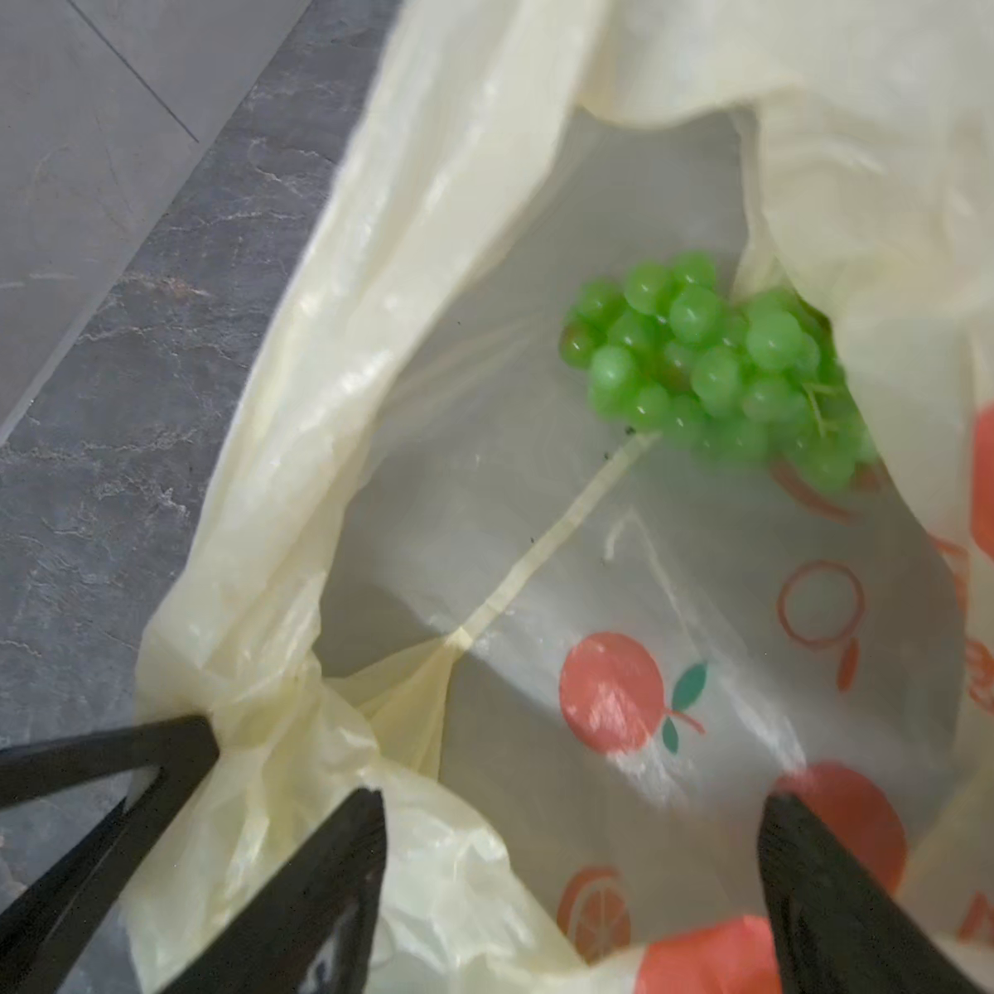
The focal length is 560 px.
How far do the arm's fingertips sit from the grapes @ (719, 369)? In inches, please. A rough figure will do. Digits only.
6
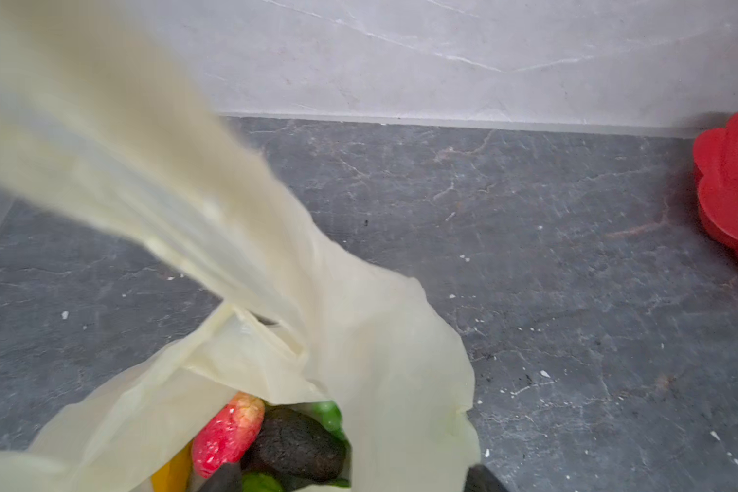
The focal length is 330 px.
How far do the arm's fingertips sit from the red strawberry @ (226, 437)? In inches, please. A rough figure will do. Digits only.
8
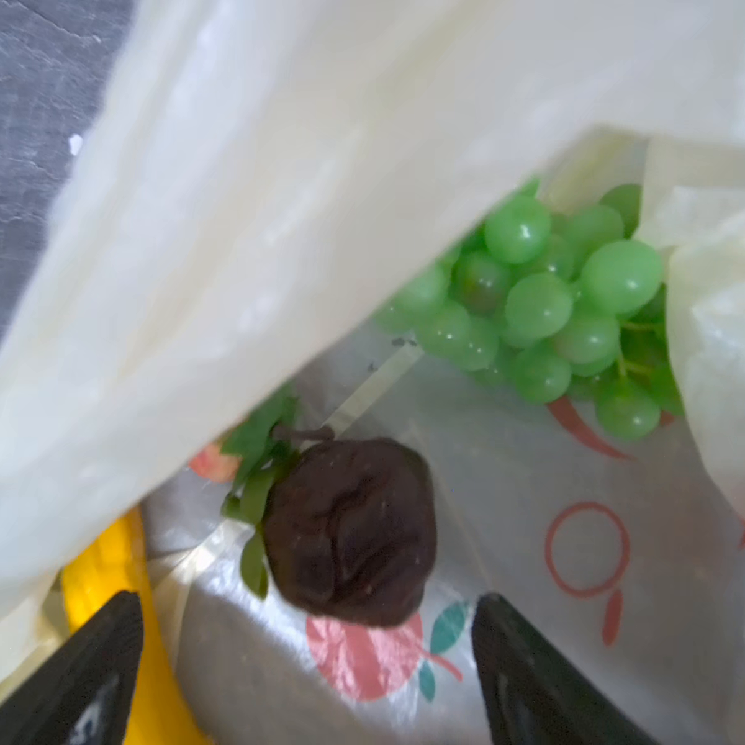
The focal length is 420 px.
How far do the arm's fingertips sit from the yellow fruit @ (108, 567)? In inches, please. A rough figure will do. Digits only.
3
